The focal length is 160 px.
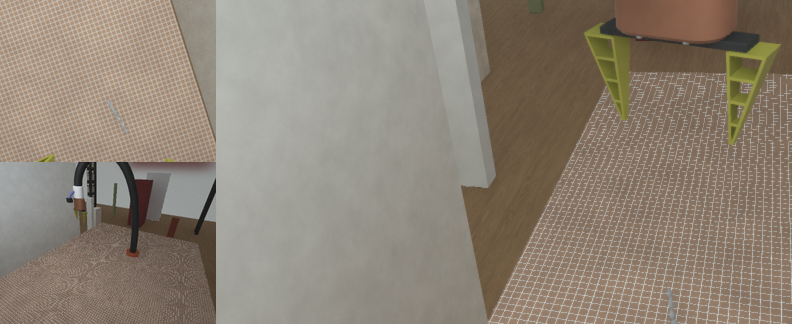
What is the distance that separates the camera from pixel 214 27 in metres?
0.723

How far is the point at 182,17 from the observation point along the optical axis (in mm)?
963

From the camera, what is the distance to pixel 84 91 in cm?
33.0

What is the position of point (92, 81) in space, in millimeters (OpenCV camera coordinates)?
(-31, 1, 329)

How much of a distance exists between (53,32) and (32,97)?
0.445 feet

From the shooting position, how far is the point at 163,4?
1.057 ft

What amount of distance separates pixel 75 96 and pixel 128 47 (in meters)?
0.144

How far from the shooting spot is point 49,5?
330 mm

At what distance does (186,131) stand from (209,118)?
859 millimetres

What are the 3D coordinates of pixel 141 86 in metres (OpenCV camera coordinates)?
(0.067, 0.010, 0.325)

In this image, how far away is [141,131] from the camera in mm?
326

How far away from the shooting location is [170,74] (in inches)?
12.71

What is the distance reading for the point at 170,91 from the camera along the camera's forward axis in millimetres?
323

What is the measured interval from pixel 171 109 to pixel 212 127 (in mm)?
900

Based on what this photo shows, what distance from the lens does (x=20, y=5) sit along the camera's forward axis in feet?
1.091

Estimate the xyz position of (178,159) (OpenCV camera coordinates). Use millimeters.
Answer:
(142, 160, 324)
